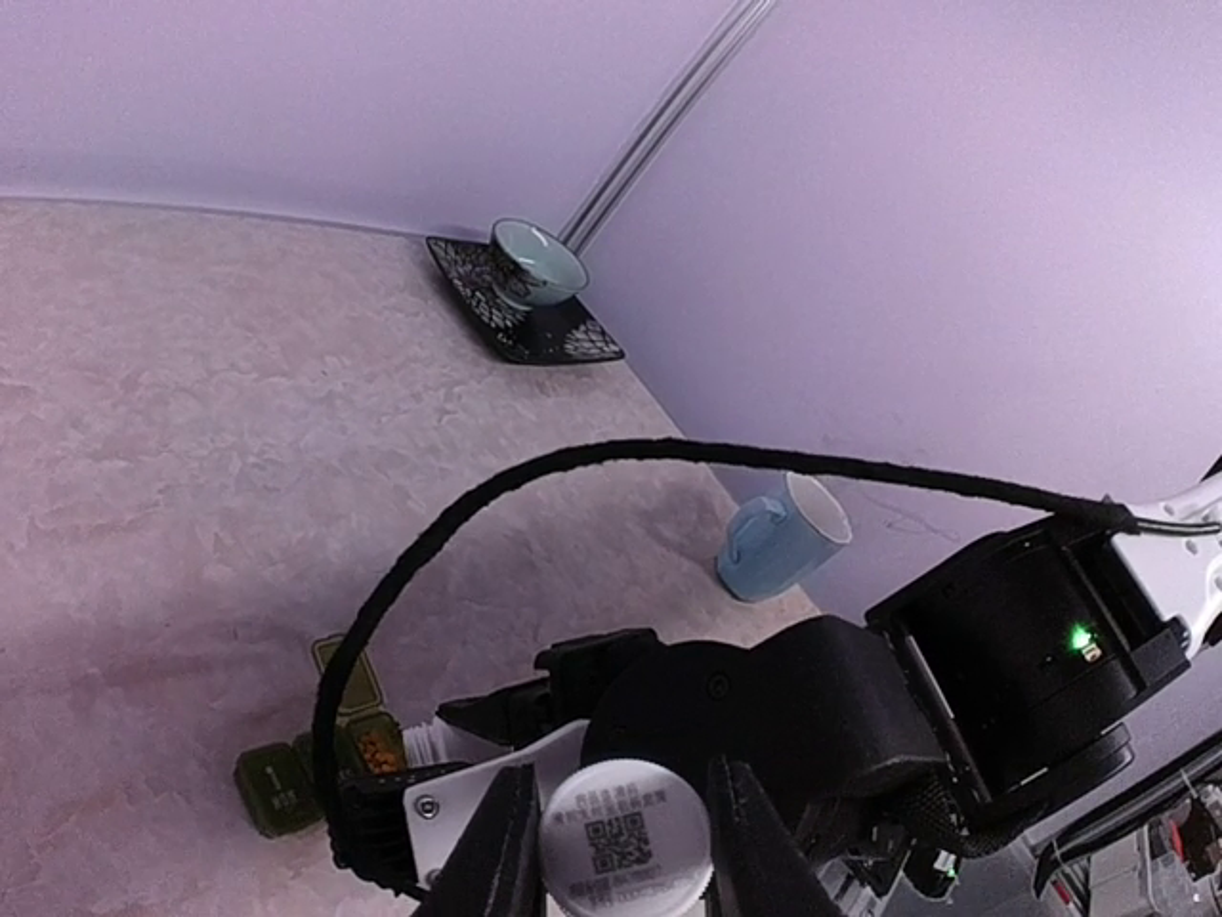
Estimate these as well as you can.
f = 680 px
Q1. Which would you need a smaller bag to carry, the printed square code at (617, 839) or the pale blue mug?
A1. The printed square code

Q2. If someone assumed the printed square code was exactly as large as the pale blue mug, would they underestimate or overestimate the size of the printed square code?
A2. Overestimate

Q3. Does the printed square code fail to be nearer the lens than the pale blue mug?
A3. No

